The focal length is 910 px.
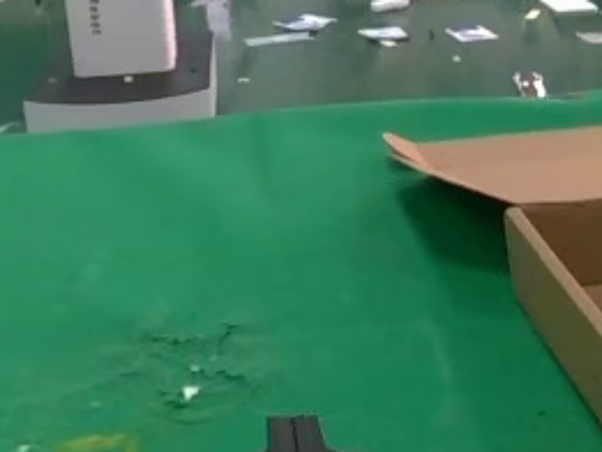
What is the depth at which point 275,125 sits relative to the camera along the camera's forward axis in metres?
0.77

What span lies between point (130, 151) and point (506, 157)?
299mm

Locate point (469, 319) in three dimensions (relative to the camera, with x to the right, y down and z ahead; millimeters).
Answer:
(91, 50, 515)

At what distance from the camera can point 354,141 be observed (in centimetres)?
73.8

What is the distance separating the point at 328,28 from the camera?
3.56m

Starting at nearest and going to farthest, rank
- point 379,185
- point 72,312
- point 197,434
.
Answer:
point 197,434, point 72,312, point 379,185

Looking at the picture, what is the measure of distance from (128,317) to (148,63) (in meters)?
1.87

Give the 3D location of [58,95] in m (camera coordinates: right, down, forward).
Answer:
(-0.603, -0.323, 2.202)

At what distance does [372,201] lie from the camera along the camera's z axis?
0.65 meters

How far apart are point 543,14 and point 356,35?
2.422 feet

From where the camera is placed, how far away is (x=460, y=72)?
10.075 ft

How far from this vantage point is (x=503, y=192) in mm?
550

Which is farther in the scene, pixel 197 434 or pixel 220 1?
pixel 220 1

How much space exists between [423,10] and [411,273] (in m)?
3.34

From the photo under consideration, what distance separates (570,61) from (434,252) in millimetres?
2711

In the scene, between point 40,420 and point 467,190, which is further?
point 467,190

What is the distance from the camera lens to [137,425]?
0.45m

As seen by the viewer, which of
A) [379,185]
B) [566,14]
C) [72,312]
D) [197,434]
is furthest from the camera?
[566,14]

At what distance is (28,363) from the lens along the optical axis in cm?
49.4

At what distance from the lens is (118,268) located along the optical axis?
1.895ft

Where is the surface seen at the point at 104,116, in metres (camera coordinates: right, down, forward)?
(-0.468, -0.261, 2.127)

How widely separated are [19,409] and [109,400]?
45 millimetres
